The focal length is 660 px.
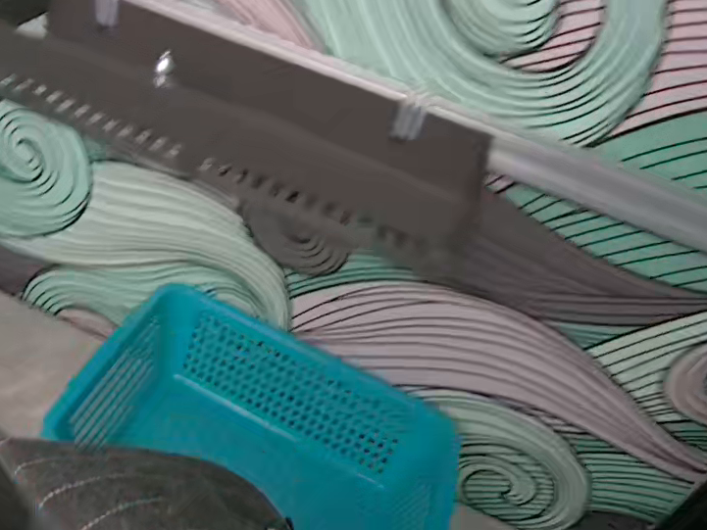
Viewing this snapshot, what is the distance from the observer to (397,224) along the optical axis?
52.1 centimetres

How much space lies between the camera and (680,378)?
2.278 feet

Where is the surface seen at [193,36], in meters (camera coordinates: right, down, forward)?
(-0.144, -0.189, 0.573)

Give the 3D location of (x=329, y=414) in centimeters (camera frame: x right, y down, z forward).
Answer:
(-3.3, 15.7, 75.2)

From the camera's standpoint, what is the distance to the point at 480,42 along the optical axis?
1.868ft

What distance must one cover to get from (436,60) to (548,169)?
0.411ft

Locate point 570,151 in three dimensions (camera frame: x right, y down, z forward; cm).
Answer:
(16.3, -8.6, 60.0)

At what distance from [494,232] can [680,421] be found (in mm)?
247

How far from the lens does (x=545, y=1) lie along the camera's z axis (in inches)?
21.65

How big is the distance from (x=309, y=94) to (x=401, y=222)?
143 millimetres

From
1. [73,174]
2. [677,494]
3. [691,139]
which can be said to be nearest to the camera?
[691,139]

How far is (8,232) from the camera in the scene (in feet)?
2.402

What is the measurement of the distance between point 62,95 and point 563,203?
434 mm

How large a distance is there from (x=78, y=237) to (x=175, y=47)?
26.3 centimetres

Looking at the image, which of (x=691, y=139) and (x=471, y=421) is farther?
(x=471, y=421)

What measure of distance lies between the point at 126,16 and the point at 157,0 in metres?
0.031

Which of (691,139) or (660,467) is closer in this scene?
(691,139)

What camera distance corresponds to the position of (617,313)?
673 mm

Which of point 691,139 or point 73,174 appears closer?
point 691,139

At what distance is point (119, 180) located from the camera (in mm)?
681

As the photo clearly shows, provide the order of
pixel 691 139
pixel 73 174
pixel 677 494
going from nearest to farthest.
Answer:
pixel 691 139, pixel 73 174, pixel 677 494

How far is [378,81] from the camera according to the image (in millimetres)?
580

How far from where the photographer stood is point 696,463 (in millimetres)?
736
